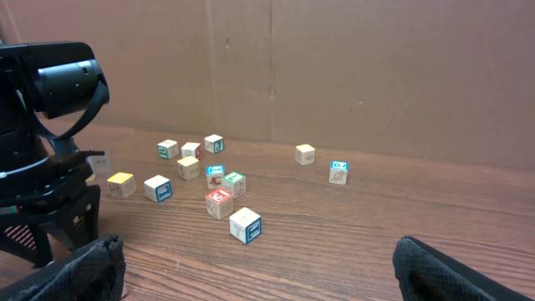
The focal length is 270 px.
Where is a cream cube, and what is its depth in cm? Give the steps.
Location: (246, 221)
Edge pixels: (232, 215), (259, 234)
Apparent size = sqrt((259 - 232)**2 + (234 - 215)**2) = 33 px
Physical size ~ 4.5 cm
Depth = focal length * physical size / apparent size = 270 * 4.5 / 33 = 36.8 cm
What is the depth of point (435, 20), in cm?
47.2
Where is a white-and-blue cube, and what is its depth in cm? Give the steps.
Location: (338, 165)
Edge pixels: (337, 183), (340, 161)
Apparent size = sqrt((340 - 337)**2 + (183 - 161)**2) = 22 px
Physical size ~ 3.9 cm
Depth = focal length * physical size / apparent size = 270 * 3.9 / 22 = 47.9 cm
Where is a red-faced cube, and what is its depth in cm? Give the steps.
Location: (220, 201)
Edge pixels: (217, 188), (222, 218)
Apparent size = sqrt((222 - 217)**2 + (218 - 188)**2) = 30 px
Physical size ~ 4.5 cm
Depth = focal length * physical size / apparent size = 270 * 4.5 / 30 = 40.5 cm
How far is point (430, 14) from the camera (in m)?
0.470
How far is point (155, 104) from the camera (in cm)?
71.5
